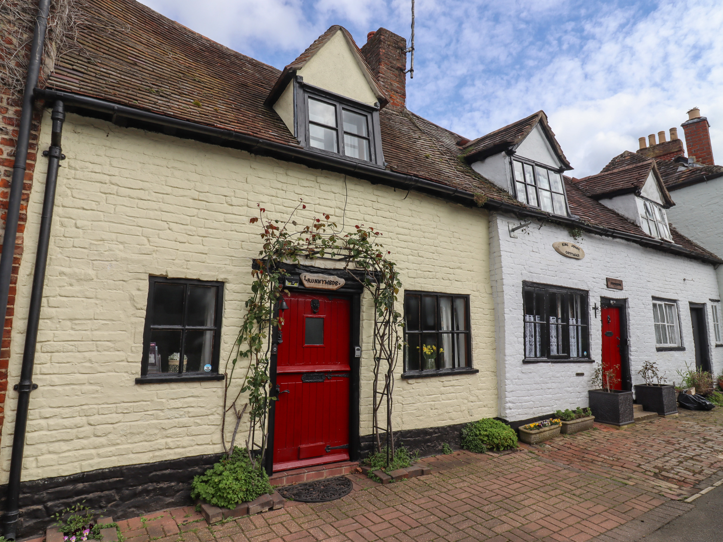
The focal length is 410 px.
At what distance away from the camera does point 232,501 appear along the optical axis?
4133mm

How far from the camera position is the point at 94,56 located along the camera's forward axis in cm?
504

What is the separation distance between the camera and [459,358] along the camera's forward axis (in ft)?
22.2

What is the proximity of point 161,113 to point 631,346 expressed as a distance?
10.3 meters

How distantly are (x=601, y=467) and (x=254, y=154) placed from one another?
6443 millimetres

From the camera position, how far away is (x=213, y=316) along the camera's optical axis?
478 centimetres

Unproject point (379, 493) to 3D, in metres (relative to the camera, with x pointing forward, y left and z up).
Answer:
(4.74, -0.21, -2.59)

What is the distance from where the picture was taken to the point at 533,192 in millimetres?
8359

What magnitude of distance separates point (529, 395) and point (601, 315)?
311 cm

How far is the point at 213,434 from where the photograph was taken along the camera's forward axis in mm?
4578

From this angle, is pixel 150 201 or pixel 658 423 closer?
pixel 150 201

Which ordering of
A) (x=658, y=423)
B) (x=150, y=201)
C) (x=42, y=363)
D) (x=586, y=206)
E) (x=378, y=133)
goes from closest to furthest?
(x=42, y=363) < (x=150, y=201) < (x=378, y=133) < (x=658, y=423) < (x=586, y=206)

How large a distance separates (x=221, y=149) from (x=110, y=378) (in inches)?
113

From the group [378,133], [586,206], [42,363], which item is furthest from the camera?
[586,206]

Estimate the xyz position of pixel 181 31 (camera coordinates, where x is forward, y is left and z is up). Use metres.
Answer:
(7.50, 3.32, 4.41)

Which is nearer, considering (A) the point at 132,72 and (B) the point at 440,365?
(A) the point at 132,72

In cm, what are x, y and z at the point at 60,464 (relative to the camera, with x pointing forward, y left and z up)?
(380, 281, -181)

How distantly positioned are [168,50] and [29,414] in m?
5.48

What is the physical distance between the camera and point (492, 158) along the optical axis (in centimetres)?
848

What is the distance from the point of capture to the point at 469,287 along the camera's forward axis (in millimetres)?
6965

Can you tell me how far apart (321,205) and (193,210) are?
1704mm

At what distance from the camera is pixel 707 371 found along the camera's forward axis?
38.5 feet

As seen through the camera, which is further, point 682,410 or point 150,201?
point 682,410
